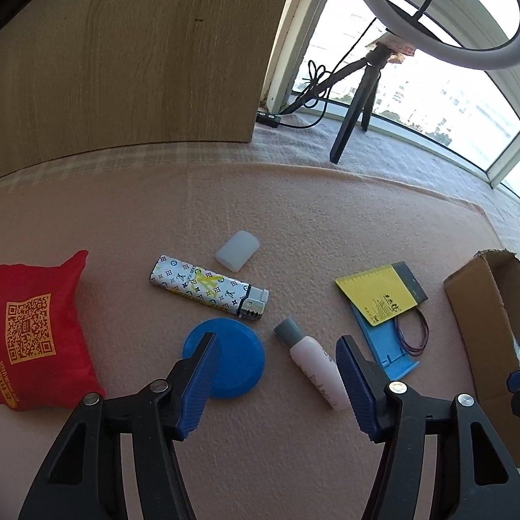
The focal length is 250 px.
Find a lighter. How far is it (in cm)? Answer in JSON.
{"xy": [213, 289], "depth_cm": 17.3}
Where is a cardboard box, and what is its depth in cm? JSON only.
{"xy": [489, 293], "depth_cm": 19.7}
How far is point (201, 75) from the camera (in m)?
0.207
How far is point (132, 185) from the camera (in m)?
0.212
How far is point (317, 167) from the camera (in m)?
0.294
